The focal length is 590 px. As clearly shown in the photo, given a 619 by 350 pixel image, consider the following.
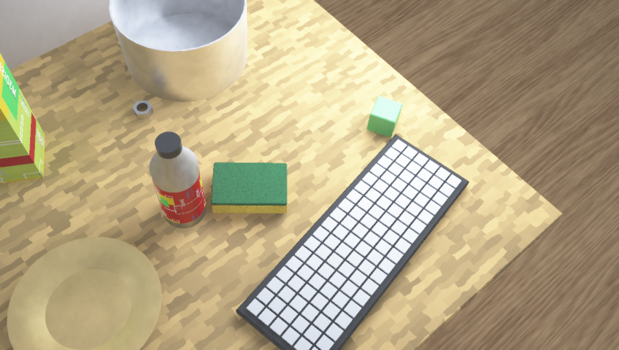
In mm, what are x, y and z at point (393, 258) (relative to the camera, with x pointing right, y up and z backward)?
(111, -110, -786)

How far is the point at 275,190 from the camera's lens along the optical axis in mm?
817

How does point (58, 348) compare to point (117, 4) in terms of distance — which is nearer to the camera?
point (58, 348)

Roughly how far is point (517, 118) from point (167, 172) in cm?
144.5

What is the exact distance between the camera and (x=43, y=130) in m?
0.88

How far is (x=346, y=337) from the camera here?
729mm

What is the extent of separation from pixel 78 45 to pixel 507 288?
1196 millimetres

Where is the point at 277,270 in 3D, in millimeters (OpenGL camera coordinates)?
(-42, -124, -771)

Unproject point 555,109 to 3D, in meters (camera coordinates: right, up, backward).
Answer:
(0.788, 0.212, -1.906)

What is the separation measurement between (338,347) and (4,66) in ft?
1.77

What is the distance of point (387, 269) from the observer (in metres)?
0.78

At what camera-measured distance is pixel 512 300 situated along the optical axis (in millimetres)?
1553

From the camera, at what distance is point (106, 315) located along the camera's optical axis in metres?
0.74

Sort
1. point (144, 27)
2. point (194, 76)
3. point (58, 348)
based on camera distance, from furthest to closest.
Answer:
1. point (144, 27)
2. point (194, 76)
3. point (58, 348)

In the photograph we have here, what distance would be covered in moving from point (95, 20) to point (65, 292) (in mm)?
654

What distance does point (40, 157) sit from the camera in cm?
83.9

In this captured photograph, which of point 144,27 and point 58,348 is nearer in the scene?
point 58,348

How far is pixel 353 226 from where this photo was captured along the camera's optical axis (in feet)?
2.65

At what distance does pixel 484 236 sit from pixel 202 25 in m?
0.57

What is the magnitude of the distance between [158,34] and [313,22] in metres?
0.26

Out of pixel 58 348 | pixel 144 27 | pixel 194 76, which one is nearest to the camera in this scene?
pixel 58 348

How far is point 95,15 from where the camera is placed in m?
1.19

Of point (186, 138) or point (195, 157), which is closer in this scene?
point (195, 157)
